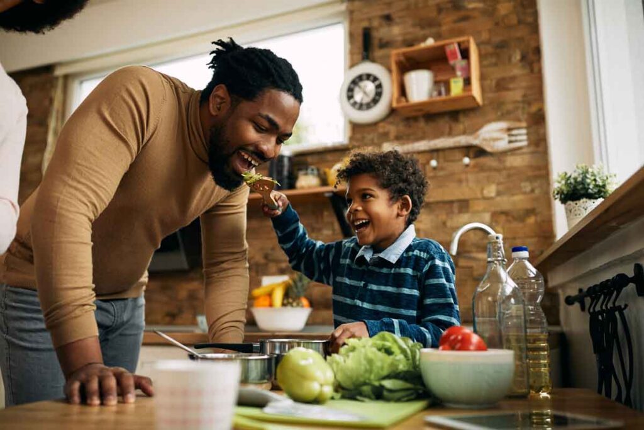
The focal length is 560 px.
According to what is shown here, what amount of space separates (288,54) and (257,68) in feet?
7.84

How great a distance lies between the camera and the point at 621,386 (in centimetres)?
138

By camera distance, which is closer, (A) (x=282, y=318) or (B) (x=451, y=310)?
(B) (x=451, y=310)

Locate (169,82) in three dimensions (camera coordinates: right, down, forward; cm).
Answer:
(-38, -33, 139)

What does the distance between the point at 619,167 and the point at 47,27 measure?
7.03ft

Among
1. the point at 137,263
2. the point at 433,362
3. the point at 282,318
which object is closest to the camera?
the point at 433,362

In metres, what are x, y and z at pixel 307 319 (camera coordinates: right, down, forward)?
(-0.08, 0.59, 3.15)

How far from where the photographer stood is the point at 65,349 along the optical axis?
3.13ft

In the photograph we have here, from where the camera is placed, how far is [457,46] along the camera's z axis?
2877 millimetres

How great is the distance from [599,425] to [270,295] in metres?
2.47

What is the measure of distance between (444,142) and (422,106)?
0.23 meters

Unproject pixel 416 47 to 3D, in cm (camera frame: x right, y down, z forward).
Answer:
(50, -88, 294)

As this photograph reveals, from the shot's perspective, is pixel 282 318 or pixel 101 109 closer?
pixel 101 109

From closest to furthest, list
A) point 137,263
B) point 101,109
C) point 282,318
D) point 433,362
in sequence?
point 433,362 < point 101,109 < point 137,263 < point 282,318

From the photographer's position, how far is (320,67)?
3.60m

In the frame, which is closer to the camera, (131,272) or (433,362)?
(433,362)

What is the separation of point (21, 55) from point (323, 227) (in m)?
2.70

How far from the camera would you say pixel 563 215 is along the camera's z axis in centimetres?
268

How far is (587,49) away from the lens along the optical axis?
2652mm

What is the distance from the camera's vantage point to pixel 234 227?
1645 millimetres

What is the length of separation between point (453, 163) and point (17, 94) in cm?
238

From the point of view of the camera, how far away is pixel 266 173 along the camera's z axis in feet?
11.4

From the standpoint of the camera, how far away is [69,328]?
3.15 feet
